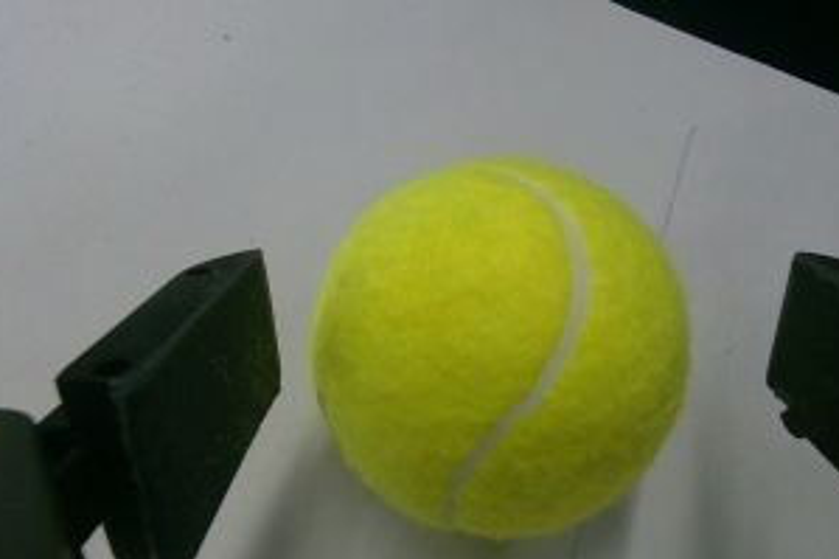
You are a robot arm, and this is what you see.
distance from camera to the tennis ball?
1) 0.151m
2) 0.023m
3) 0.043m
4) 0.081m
4
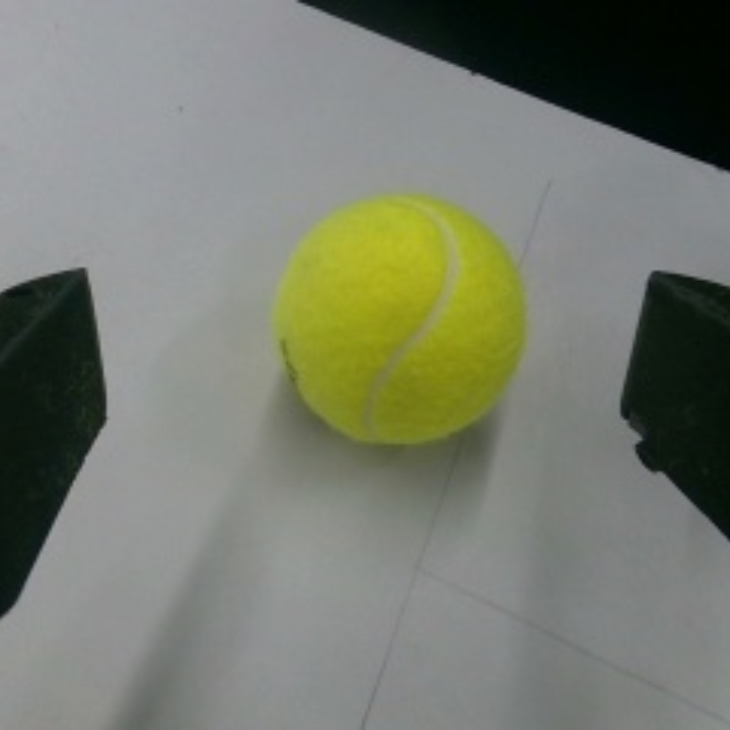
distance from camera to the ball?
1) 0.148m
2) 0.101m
1
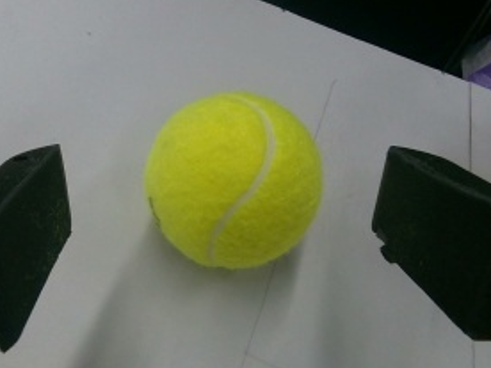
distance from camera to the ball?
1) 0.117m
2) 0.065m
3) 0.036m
1
